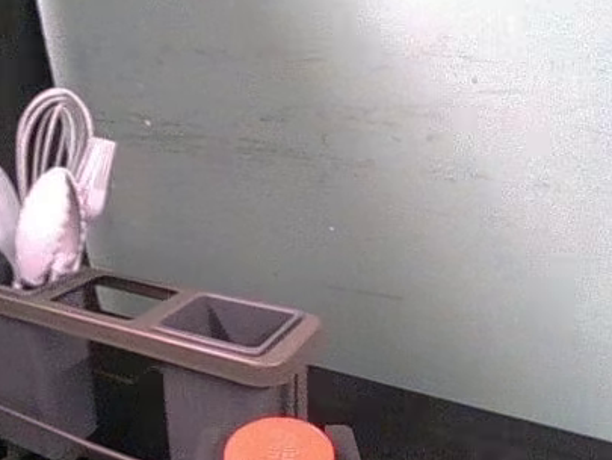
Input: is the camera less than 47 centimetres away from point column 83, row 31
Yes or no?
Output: no
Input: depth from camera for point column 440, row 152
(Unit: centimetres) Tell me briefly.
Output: About 78.3 centimetres from the camera.
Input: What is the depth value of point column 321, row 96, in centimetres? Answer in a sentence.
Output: The camera is 82.3 centimetres from point column 321, row 96.
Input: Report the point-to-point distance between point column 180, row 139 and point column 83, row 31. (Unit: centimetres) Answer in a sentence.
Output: It's about 25.2 centimetres.
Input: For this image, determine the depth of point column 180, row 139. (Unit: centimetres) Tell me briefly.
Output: About 93.8 centimetres.
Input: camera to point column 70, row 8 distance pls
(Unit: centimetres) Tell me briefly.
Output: 94.9 centimetres or so.
